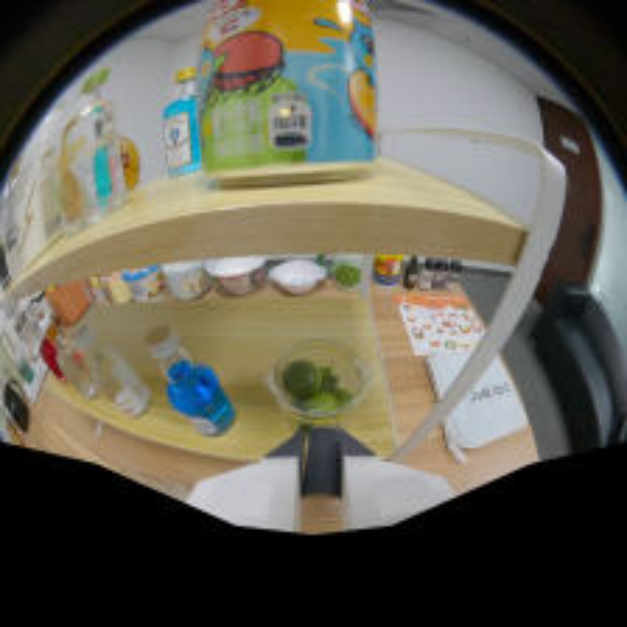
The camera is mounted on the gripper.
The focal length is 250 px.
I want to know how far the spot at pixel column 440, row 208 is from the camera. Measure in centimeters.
4.1cm
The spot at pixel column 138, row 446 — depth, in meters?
0.276m
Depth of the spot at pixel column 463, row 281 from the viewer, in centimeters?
195.4cm
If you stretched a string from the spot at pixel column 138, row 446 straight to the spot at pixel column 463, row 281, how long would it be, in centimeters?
243.0cm
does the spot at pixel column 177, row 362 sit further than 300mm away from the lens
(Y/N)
N
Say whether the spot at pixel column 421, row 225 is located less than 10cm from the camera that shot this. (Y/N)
Y
